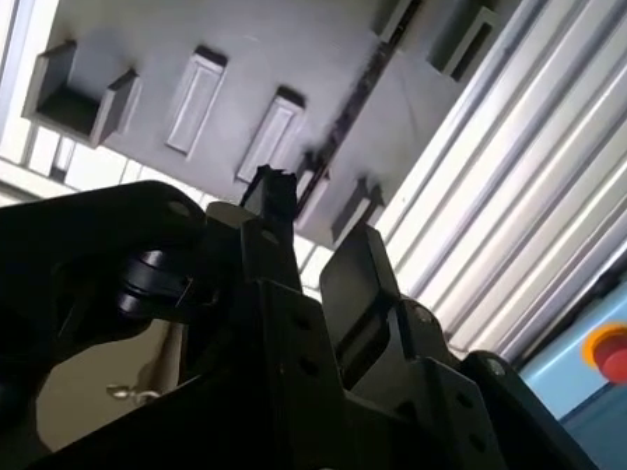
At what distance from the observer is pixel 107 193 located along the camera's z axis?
9.7cm

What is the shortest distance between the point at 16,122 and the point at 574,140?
321 millimetres

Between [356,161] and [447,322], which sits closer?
[356,161]

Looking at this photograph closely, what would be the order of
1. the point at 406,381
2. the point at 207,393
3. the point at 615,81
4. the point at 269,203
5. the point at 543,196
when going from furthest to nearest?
the point at 543,196, the point at 615,81, the point at 269,203, the point at 406,381, the point at 207,393

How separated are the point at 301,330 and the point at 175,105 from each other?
23.6 centimetres

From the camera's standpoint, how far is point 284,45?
11.39 inches

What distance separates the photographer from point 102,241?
0.087 m

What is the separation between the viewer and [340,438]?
0.071 meters

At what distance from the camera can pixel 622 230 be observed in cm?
35.4

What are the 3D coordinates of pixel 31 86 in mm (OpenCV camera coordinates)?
(-134, -71, 259)

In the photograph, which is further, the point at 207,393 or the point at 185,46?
the point at 185,46

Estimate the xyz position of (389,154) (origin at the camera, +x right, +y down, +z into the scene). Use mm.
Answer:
(43, -46, 318)

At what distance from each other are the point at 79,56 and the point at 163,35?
0.047 metres

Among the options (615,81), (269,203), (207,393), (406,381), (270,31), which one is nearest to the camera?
(207,393)

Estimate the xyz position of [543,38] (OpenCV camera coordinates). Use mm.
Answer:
(122, -104, 299)

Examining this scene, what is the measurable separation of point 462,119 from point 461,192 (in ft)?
0.148

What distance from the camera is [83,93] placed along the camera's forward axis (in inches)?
11.69

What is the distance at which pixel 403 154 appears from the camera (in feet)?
1.046

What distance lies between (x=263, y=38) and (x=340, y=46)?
0.131ft

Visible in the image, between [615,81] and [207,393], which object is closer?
[207,393]

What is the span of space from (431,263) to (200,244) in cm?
27.9

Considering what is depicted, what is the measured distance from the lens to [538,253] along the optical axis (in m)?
0.361

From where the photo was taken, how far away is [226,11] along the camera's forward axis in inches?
11.05
